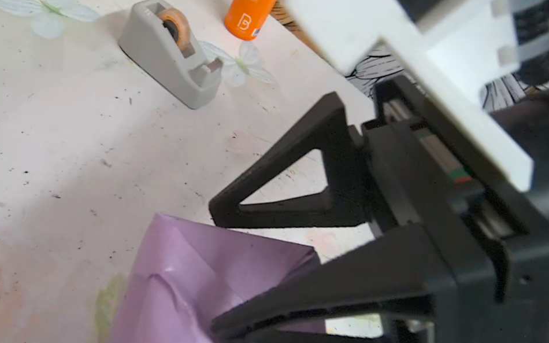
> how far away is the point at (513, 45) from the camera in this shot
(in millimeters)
~130 mm
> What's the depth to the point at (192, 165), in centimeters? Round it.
~37 cm
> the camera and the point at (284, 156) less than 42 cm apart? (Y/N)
Y
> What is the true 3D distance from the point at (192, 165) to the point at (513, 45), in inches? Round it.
~11 in
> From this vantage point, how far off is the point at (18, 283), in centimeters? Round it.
~23 cm
